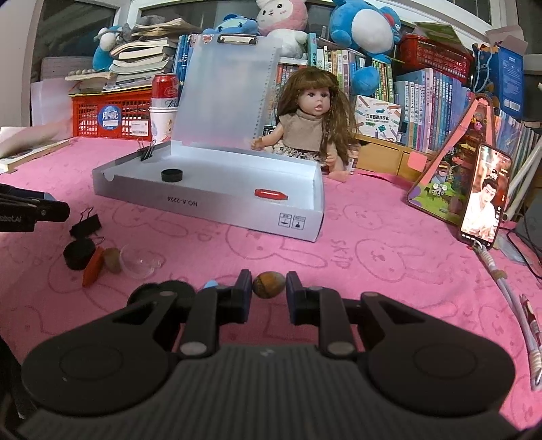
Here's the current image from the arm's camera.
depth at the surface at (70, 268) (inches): 6.5
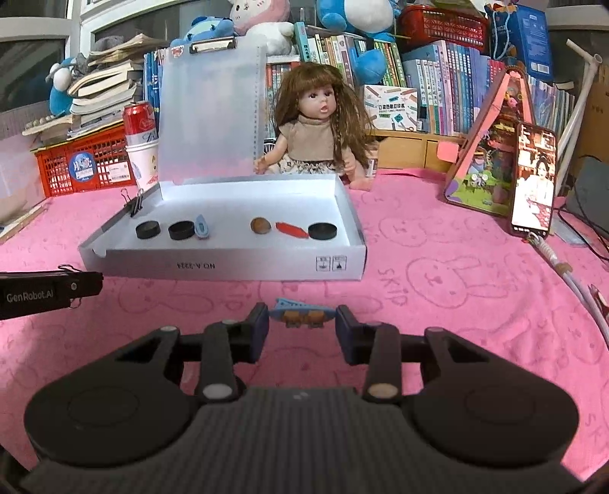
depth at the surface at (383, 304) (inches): 8.9
